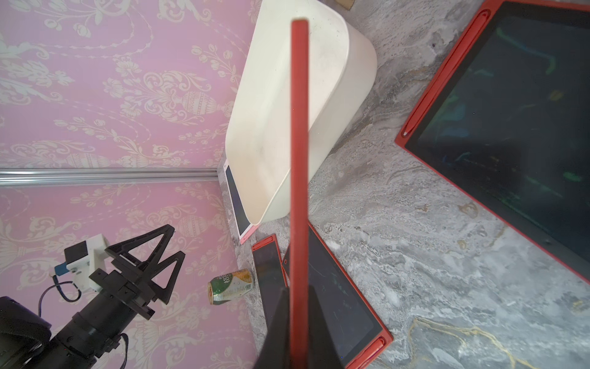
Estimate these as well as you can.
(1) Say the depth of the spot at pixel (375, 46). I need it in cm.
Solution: 28.0cm.
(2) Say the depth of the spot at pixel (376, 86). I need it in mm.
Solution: 282mm.
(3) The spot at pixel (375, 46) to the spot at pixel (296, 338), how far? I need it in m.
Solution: 0.324m.
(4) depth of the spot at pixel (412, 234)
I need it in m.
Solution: 0.249m.
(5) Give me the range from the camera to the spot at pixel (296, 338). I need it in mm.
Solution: 65mm.
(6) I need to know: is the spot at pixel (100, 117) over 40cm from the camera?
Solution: Yes.
